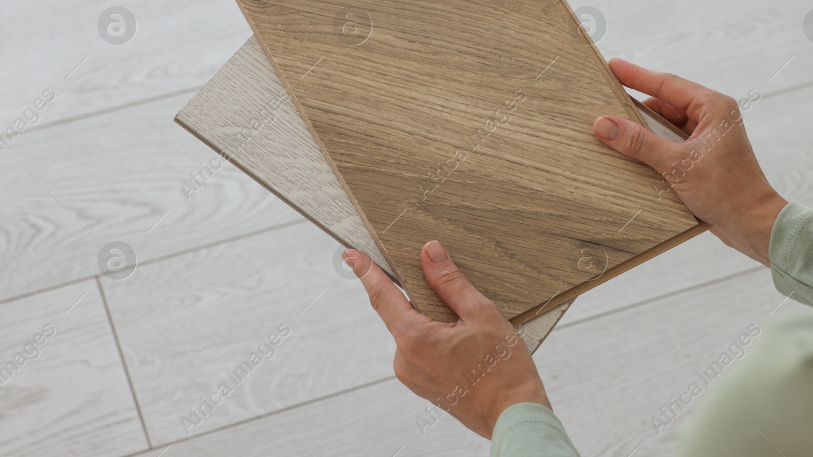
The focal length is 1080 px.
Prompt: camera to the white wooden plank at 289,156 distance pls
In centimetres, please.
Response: 67.2 cm.

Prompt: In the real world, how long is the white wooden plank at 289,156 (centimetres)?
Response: 26.4 cm.

